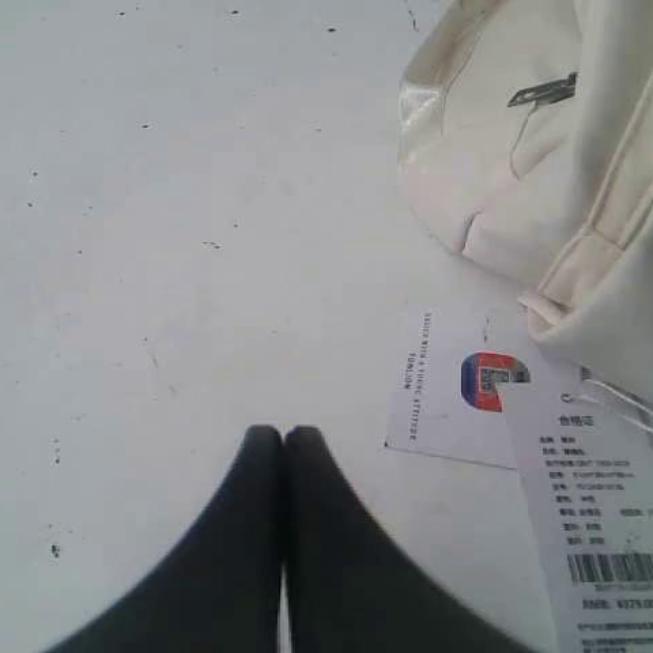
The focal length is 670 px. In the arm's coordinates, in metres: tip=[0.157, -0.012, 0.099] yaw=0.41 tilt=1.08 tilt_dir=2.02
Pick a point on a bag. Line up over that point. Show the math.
Bag: pixel (569, 189)
Going straight down, the gripper lands at: (300, 623)
Offset right in the image ≈ 0.079 m
Offset up in the image ≈ 0.092 m
Image right, in the arm's axes = (cos(yaw), sin(yaw)) = (cos(0.41), sin(0.41)) = (0.917, 0.399)
Image up, in the arm's axes = (-sin(yaw), cos(yaw)) = (-0.399, 0.917)
Move = offset right × image right + offset up × image up = 0.079 × (0.917, 0.399) + 0.092 × (-0.399, 0.917) = (0.036, 0.116) m
Goal = tip + move = (0.157, -0.012) + (0.036, 0.116) = (0.193, 0.104) m
Distance to move = √(0.036² + 0.116²) = 0.121 m
Already lined up (within 0.02 m)? 0.121 ≥ 0.02, so no
